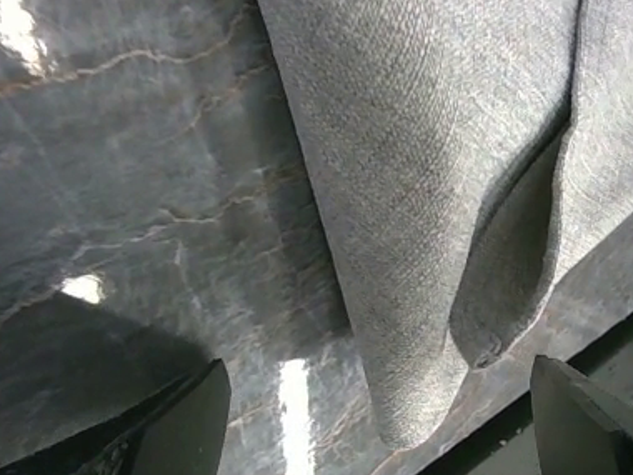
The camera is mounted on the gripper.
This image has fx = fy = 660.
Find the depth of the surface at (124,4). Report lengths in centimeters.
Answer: Roughly 11.3 centimeters.
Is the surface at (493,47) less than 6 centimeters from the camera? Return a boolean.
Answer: False
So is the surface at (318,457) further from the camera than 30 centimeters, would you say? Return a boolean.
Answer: False
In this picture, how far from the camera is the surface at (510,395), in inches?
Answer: Roughly 10.5 inches.
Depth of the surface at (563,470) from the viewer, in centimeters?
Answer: Roughly 11.5 centimeters.
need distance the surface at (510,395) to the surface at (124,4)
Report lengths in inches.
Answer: Roughly 8.6 inches.
